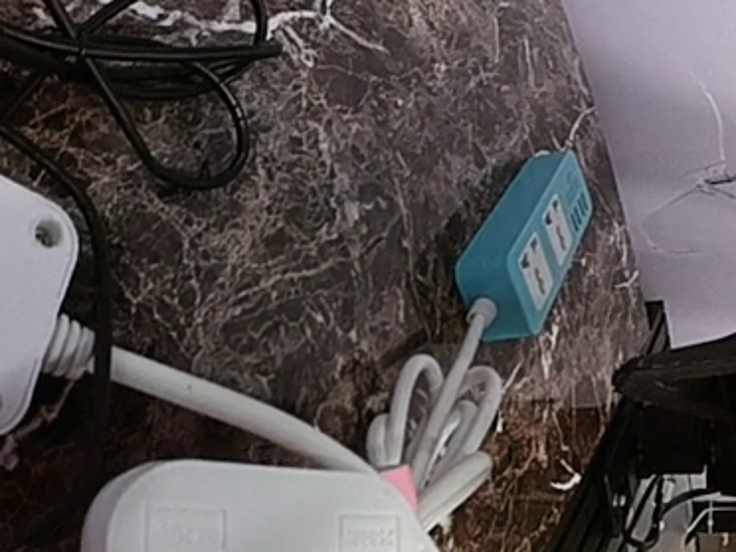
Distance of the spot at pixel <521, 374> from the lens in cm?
I'd say 40 centimetres.

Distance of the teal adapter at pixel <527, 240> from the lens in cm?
I'd say 35 centimetres.

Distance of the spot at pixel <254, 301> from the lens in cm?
I'd say 23 centimetres.

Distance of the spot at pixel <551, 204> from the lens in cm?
I'd say 39 centimetres.

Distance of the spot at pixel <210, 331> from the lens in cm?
I'd say 22 centimetres.

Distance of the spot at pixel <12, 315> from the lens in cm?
I'd say 12 centimetres.

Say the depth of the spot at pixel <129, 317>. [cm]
Its depth is about 19 centimetres.

